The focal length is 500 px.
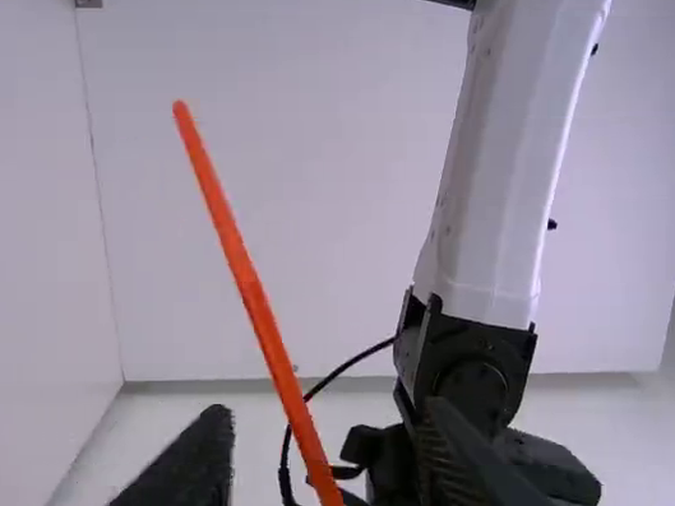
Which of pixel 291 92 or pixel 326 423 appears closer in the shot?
pixel 291 92

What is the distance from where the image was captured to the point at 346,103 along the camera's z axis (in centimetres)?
76.3

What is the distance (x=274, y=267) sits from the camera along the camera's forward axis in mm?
838

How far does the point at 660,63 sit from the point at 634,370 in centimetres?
54.4

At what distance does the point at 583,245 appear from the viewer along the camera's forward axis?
0.859 metres

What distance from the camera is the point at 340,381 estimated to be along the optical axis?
3.084ft

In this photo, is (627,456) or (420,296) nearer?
(420,296)

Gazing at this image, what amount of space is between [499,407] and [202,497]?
0.211m

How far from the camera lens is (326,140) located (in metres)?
0.778

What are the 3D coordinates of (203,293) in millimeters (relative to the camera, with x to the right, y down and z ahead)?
(-227, 69, 844)

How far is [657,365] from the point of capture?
94.7cm

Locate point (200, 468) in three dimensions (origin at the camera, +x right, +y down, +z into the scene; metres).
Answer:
(-0.019, 0.031, 0.071)

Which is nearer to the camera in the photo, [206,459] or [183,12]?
[206,459]

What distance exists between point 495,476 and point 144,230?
0.809m

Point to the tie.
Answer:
(249, 293)

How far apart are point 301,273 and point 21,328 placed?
0.418 meters

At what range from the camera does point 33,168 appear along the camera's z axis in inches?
23.14

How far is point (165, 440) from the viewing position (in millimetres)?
779
